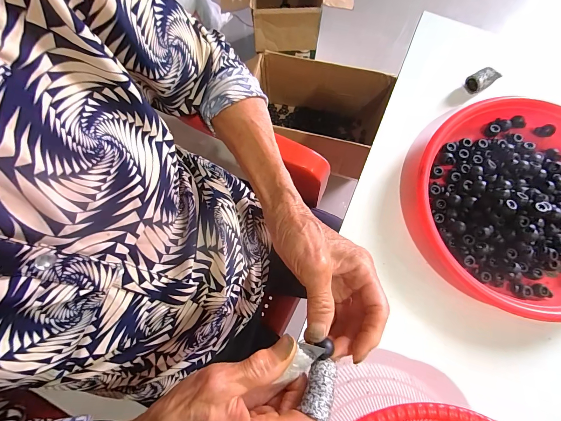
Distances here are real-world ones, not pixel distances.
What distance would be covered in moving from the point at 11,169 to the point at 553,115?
52.4 cm

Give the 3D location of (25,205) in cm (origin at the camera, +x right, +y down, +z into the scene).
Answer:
(-14.9, -0.3, 16.1)

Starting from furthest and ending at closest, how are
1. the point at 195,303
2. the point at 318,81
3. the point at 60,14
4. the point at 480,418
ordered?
1. the point at 318,81
2. the point at 195,303
3. the point at 480,418
4. the point at 60,14

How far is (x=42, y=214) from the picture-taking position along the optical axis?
17.1 cm

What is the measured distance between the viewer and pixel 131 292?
0.252 meters

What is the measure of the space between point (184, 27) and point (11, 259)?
0.232m

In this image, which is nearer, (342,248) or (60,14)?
(60,14)

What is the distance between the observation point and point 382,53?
1401 mm

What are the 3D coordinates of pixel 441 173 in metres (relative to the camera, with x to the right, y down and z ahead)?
(0.198, -0.045, 0.339)

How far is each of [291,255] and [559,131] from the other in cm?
38.0

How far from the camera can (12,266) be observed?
163 millimetres

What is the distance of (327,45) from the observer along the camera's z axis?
4.708 feet

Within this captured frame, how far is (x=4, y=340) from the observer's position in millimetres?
184

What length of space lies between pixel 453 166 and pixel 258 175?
243mm

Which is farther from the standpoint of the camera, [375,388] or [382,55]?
[382,55]

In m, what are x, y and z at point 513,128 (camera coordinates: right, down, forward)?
(0.298, -0.105, 0.353)

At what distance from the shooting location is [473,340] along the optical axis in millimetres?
312

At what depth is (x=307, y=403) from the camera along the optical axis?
184 millimetres

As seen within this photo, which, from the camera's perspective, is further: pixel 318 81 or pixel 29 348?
pixel 318 81

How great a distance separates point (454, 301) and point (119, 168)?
0.365 m

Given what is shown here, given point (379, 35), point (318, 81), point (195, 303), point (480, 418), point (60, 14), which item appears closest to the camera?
point (60, 14)

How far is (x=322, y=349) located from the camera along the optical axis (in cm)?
20.5

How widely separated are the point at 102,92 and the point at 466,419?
37.5 cm
